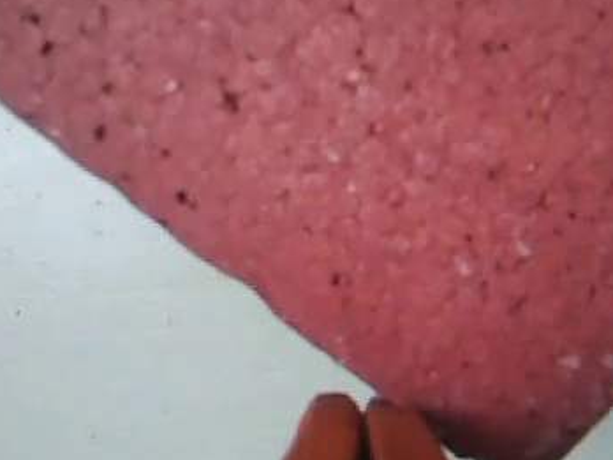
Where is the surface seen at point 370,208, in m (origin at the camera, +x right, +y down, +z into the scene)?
(0.008, -0.003, 0.112)

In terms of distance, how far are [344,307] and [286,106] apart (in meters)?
0.028

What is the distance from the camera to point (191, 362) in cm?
22.0

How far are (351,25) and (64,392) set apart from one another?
0.149 meters

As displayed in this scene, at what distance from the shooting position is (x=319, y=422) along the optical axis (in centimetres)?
10.4

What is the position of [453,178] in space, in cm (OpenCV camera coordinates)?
(1.9, -0.7, 11.0)

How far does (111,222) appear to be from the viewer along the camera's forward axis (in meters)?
0.213

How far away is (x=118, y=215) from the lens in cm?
21.2

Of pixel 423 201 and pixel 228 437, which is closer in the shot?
pixel 423 201

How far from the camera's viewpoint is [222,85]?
0.378 feet

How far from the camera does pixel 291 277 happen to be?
116 millimetres

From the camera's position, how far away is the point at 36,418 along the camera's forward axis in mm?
228

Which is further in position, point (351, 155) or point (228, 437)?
point (228, 437)

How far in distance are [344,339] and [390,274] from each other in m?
0.011

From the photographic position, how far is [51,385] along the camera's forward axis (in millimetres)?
225

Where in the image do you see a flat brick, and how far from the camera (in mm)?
[407, 111], 110 mm
